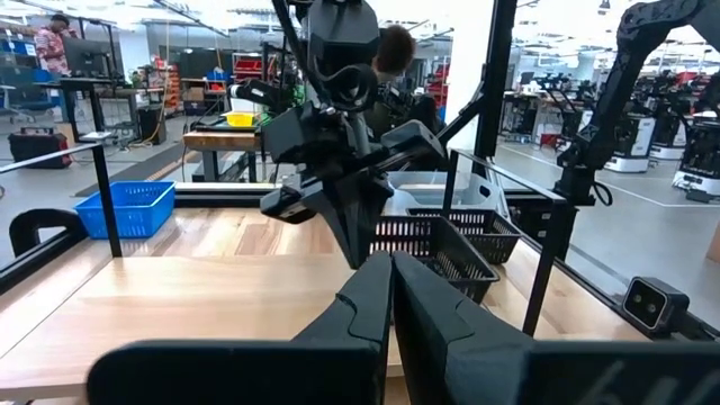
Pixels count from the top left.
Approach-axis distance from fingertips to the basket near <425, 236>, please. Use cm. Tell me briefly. 34 cm along the approach axis.
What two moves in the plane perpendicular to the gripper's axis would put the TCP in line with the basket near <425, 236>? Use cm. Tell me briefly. The gripper should go 7 cm right and 15 cm down.
